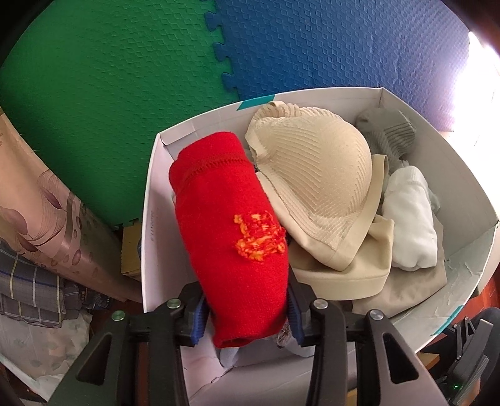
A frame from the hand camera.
What width must the gripper clear to close on the red garment near x=233, y=236?
1.8 inches
